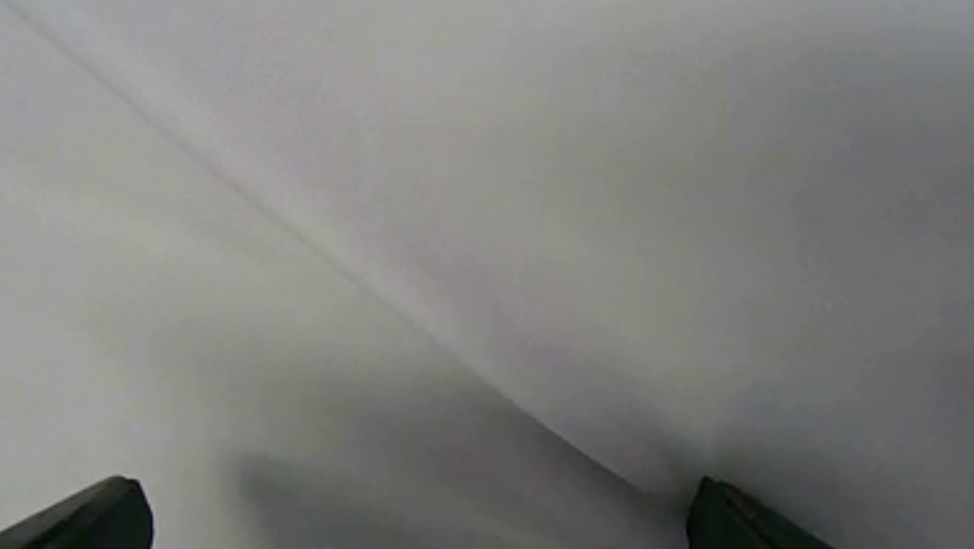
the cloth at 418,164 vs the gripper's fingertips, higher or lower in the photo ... higher
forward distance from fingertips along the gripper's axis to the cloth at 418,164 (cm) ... 3
